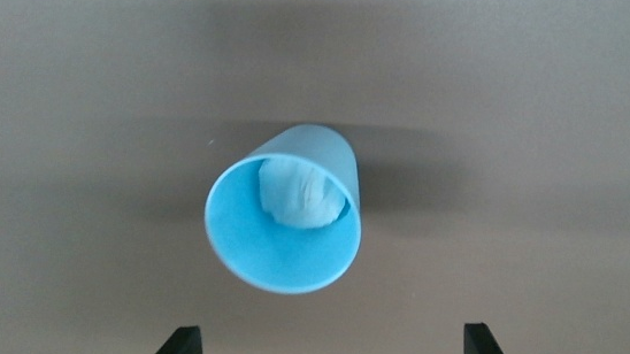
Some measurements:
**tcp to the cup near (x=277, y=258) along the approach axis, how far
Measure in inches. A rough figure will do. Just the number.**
4

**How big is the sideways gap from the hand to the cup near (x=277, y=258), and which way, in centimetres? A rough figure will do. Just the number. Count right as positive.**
-4

